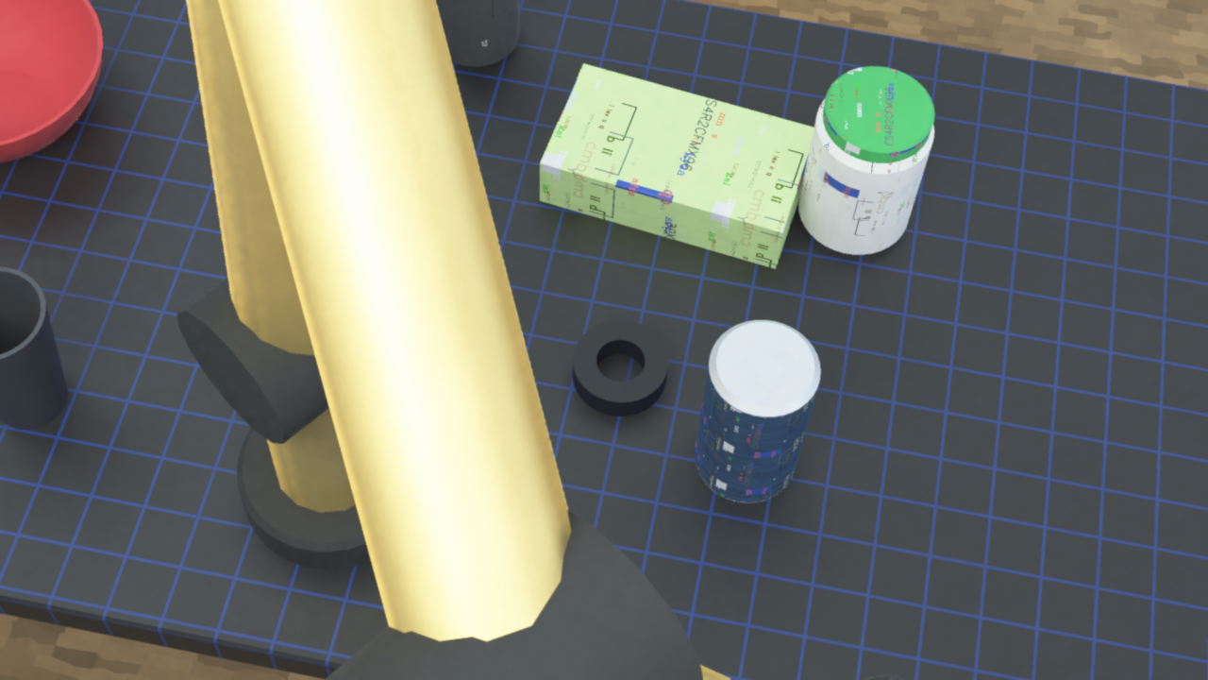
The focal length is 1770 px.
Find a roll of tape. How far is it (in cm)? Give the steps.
Pixel: (613, 391)
Edge pixels: (620, 320), (620, 416)
Size in the image = 416 - 320 = 96 px
Real size: about 6.6 cm
Distance from the camera = focal length * real size / size in the image = 1770 * 6.6 / 96 = 121.7 cm
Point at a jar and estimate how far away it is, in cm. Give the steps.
Pixel: (866, 160)
Edge pixels: (837, 250), (893, 69)
Size in the image = sqrt((893 - 837)^2 + (250 - 69)^2) = 189 px
Real size: about 13.2 cm
Distance from the camera = focal length * real size / size in the image = 1770 * 13.2 / 189 = 123.6 cm
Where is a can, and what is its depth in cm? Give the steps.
Pixel: (755, 410)
Edge pixels: (702, 402), (808, 420)
Size in the image = sqrt((808 - 702)^2 + (420 - 402)^2) = 108 px
Real size: about 6.4 cm
Distance from the camera = focal length * real size / size in the image = 1770 * 6.4 / 108 = 104.9 cm
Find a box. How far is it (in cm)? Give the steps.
Pixel: (677, 165)
Edge pixels: (555, 129), (797, 199)
Size in the image = sqrt((797 - 555)^2 + (199 - 129)^2) = 252 px
Real size: about 17.3 cm
Distance from the camera = focal length * real size / size in the image = 1770 * 17.3 / 252 = 121.5 cm
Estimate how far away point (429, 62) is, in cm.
56.3
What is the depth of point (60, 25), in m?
1.28
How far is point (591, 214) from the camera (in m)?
1.24
